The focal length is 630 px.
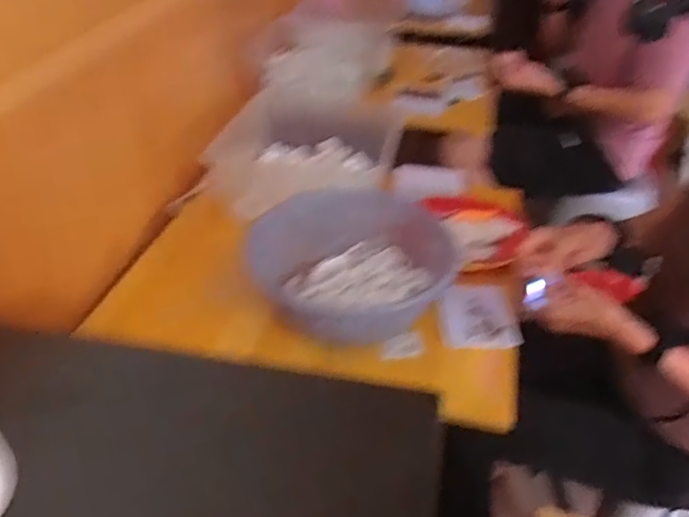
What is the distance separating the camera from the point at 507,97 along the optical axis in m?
1.695

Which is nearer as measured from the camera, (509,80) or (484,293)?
(484,293)

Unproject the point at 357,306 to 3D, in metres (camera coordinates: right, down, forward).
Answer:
(0.018, 0.066, 0.867)

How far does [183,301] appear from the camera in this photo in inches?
33.27

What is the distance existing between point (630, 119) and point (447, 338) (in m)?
0.887

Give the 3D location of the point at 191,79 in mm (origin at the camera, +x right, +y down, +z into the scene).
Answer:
(-334, -390, 1369)

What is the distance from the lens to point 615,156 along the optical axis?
157.2 centimetres

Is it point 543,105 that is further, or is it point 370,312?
point 543,105

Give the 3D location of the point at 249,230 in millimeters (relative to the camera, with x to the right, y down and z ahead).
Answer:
(-137, -40, 913)

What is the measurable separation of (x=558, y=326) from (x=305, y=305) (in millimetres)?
345

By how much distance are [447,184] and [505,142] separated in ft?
1.693

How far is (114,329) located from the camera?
823 mm

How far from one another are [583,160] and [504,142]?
9.70 inches

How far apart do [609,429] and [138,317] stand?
2.489 feet

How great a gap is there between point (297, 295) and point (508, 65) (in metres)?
1.004

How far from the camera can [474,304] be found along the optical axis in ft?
3.037

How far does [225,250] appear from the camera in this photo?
897 mm

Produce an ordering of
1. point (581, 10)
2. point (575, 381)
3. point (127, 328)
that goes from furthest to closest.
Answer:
1. point (581, 10)
2. point (575, 381)
3. point (127, 328)

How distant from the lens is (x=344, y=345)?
855 millimetres

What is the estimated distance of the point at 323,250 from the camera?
3.167 feet

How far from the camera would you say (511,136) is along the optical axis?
1.735 metres

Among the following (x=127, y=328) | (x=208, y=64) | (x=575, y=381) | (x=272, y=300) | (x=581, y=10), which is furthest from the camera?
(x=581, y=10)

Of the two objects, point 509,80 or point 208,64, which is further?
point 509,80
